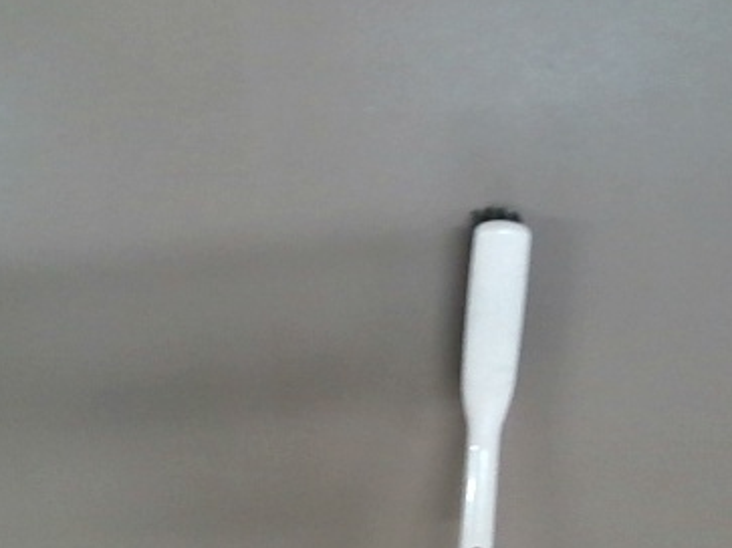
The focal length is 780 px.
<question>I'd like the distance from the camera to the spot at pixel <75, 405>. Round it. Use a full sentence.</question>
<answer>From where the picture was taken, the spot at pixel <75, 405> is about 65 cm away.</answer>
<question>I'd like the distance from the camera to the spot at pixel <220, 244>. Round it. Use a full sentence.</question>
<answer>From where the picture was taken, the spot at pixel <220, 244> is about 61 cm away.</answer>
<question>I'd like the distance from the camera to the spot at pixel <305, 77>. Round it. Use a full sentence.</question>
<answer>From where the picture was taken, the spot at pixel <305, 77> is about 59 cm away.</answer>
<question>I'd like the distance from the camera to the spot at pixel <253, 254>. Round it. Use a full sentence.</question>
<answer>From where the picture was taken, the spot at pixel <253, 254> is about 61 cm away.</answer>
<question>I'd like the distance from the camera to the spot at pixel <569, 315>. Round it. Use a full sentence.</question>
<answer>From where the picture was taken, the spot at pixel <569, 315> is about 60 cm away.</answer>
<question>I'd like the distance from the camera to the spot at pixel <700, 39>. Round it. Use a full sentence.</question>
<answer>From where the picture was taken, the spot at pixel <700, 39> is about 55 cm away.</answer>
